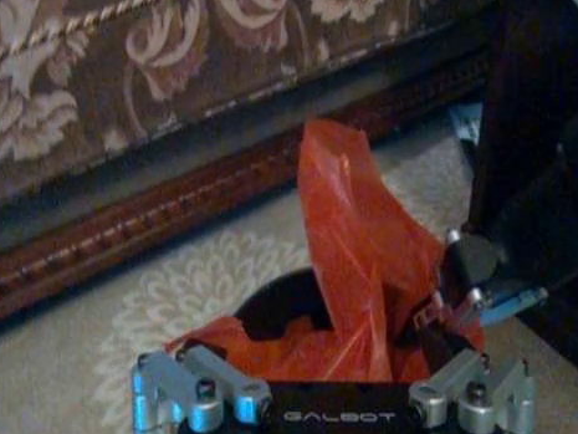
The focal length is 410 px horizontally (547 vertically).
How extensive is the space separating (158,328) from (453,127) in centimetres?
93.0

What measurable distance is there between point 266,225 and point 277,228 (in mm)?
28

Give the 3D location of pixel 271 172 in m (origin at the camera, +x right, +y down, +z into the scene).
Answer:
(-0.037, -0.075, 0.904)

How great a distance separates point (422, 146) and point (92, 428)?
94.2cm

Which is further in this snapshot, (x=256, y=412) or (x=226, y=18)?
(x=226, y=18)

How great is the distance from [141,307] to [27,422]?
0.225 meters

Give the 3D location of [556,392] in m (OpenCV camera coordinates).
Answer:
(0.411, 0.202, 0.606)

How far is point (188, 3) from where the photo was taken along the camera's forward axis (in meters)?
0.646

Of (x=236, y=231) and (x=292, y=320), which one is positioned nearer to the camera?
(x=292, y=320)

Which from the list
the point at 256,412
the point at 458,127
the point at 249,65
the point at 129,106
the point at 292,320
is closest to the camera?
the point at 256,412

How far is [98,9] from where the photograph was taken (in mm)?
594

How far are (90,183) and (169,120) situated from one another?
0.592ft

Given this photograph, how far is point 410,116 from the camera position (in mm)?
1078

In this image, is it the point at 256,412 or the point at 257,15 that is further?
the point at 257,15

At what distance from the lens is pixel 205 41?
0.669m

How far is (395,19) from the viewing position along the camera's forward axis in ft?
2.775

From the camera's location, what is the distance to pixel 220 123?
81.5cm

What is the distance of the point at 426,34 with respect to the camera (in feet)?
3.040

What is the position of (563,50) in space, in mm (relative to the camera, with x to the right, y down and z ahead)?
(393, -179, 555)

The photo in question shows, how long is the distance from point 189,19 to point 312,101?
1.114 ft

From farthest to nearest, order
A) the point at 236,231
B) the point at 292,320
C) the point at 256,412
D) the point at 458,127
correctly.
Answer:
the point at 458,127
the point at 236,231
the point at 292,320
the point at 256,412

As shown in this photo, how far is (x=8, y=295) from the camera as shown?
27.91 inches

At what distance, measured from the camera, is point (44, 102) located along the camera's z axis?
0.580m
